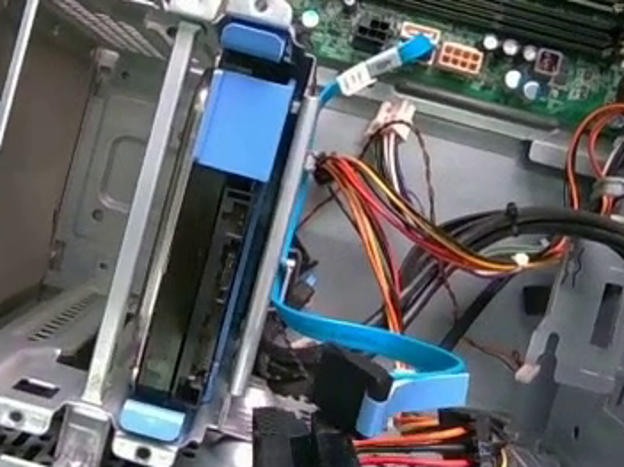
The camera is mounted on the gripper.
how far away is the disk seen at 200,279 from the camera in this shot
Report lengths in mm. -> 195 mm
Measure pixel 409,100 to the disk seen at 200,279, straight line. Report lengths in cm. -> 18 cm
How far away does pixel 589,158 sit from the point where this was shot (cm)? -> 32 cm
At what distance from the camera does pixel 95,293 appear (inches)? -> 13 in
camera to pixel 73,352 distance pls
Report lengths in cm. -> 24 cm
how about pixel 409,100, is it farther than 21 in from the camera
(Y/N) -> N
